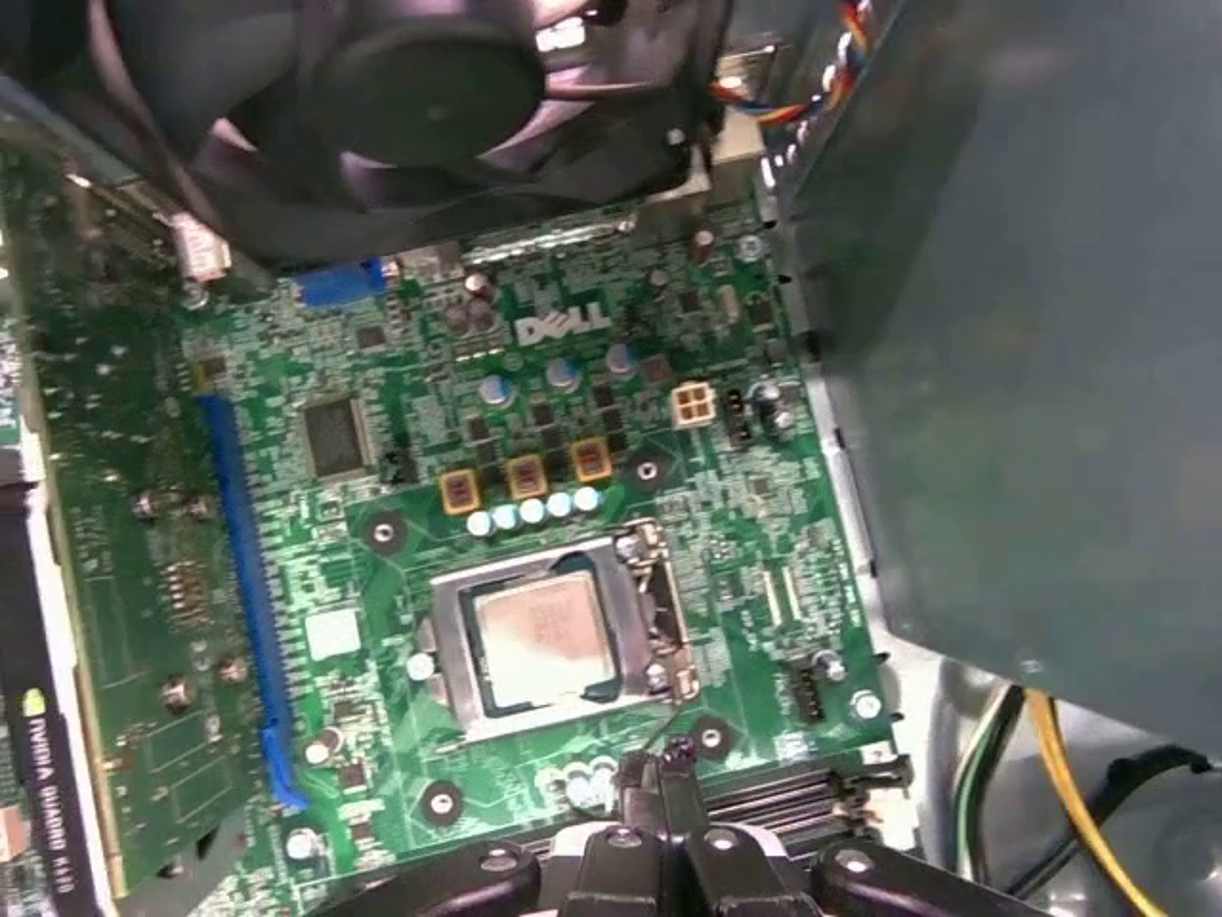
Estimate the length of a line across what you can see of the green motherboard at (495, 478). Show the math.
True span ≈ 17.8 cm
Endpoints: (62, 549), (814, 426)
Apparent span = √((814 − 62)² + (549 − 426)²) = 762 px
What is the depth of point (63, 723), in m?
0.136
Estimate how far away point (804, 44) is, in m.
0.173
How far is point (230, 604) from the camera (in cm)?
19.0
